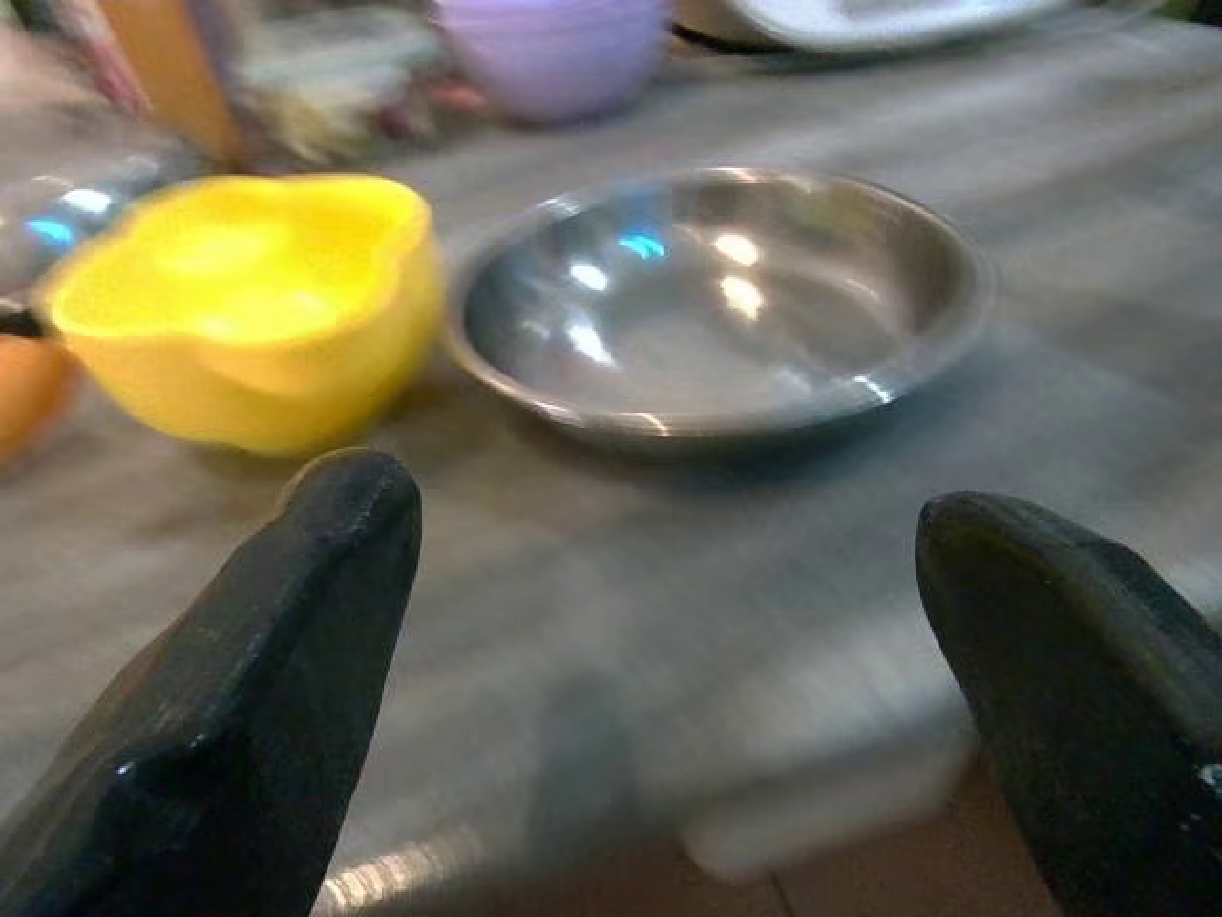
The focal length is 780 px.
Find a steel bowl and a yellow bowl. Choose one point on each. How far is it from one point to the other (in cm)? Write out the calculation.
Steel bowl: pixel (715, 297), depth ≈ 26.3 cm
Yellow bowl: pixel (249, 287), depth ≈ 25.9 cm
Gap across the image ≈ 15.7 cm
Depth gap = 26.3 - 25.9 = 0.4 cm
Straight-line distance = sqrt(gap across the image^2 + depth gap^2) = sqrt(15.7^2 + 0.4^2) = 15.7 cm
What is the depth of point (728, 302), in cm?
26.0
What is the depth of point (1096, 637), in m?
0.07
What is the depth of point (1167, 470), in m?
0.19
